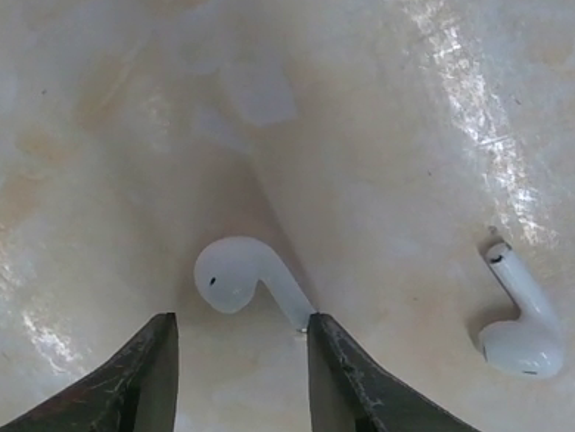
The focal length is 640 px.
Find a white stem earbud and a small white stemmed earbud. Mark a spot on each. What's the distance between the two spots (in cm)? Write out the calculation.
White stem earbud: at (239, 263), depth ≈ 14.9 cm
Small white stemmed earbud: at (522, 344), depth ≈ 14.5 cm
Difference in the image plane ≈ 6.7 cm
Depth difference = 14.9 − 14.5 = 0.4 cm
Total distance = √(difference in the image plane² + depth difference²) = √(6.7² + 0.4²) = 6.7 cm
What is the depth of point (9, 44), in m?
0.134
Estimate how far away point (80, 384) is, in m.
0.099
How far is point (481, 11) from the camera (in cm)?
12.8
